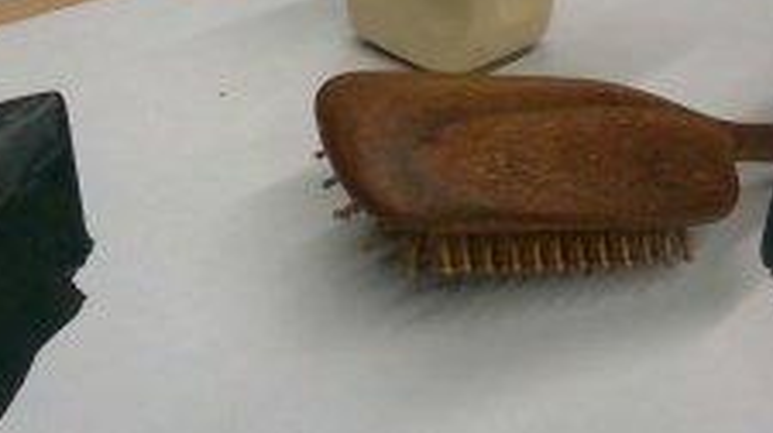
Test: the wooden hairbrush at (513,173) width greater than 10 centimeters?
nope
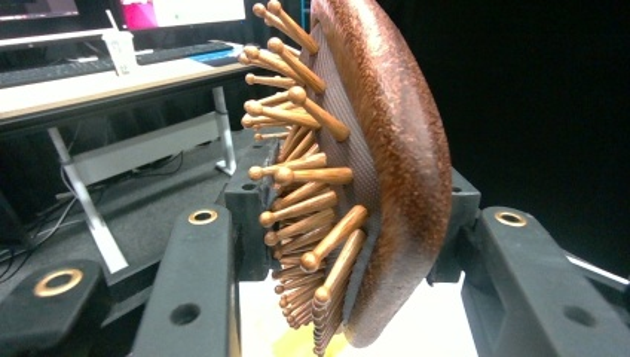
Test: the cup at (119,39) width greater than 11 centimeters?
nope
